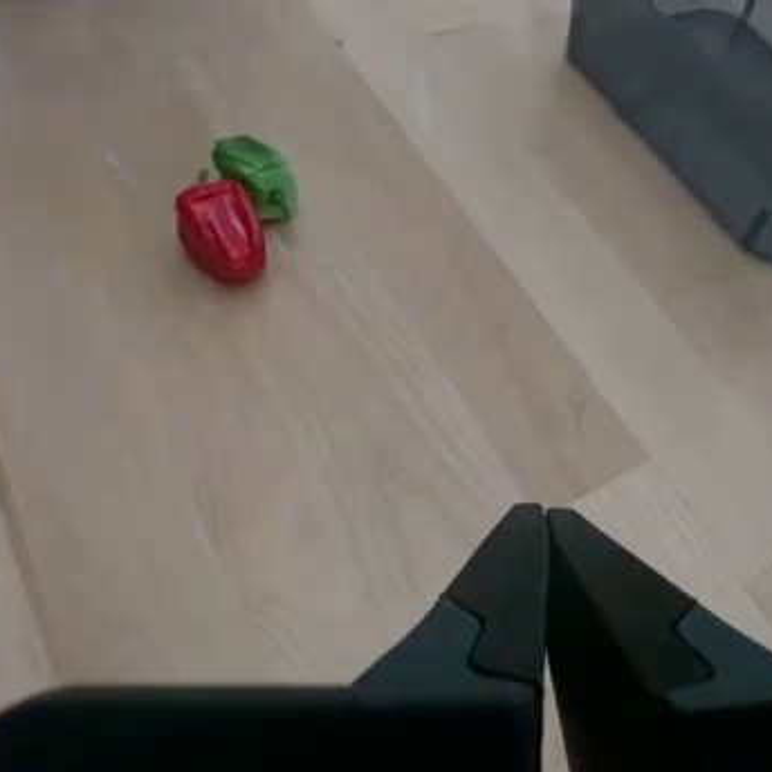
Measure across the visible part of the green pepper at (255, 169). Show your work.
Real span ~ 3.7 cm
Opposite edges: (227, 138), (295, 212)
Span in the image = sqrt((295 - 227)**2 + (212 - 138)**2) = 100 px
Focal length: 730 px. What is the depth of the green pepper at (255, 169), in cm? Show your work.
Depth = focal length * real span / span in the image = 730 * 3.7 / 100 = 27.0 cm
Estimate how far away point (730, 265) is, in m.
0.309
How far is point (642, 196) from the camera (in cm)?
32.5
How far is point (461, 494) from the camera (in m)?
0.235
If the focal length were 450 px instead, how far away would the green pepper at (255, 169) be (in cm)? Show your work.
Depth = focal length * real span / span in the image = 450 * 3.7 / 100 = 16.6 cm
